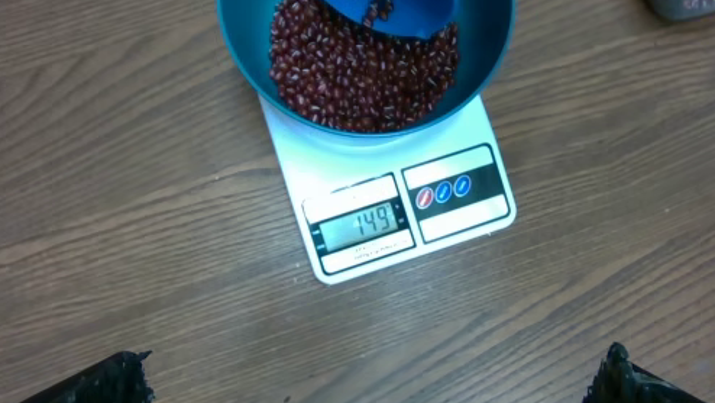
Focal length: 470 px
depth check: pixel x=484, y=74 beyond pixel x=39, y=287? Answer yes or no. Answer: No.
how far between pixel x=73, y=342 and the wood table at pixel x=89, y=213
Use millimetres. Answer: 92 millimeters.
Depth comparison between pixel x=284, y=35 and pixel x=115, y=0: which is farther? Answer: Pixel x=115, y=0.
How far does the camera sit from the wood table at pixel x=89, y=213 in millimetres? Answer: 349 millimeters.
